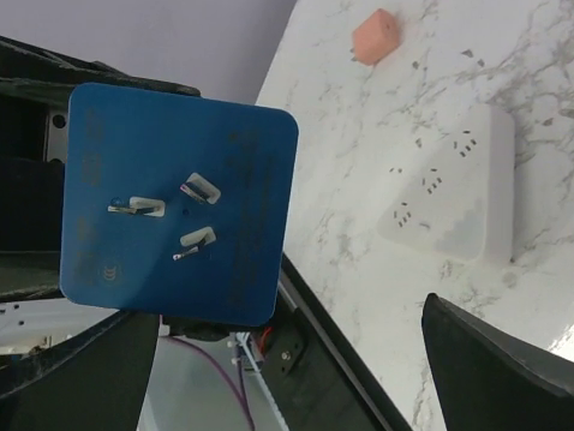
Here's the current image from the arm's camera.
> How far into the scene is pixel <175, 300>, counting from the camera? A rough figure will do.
128 millimeters
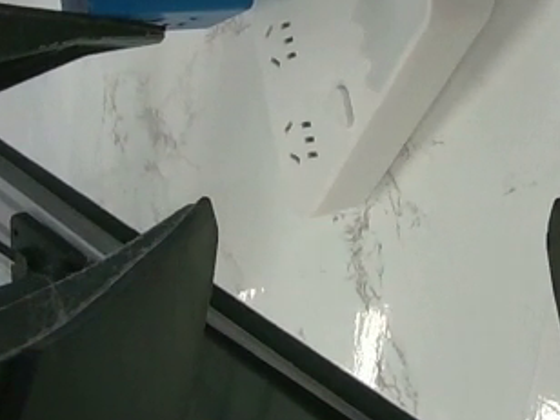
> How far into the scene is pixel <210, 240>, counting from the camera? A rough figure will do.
154 millimeters
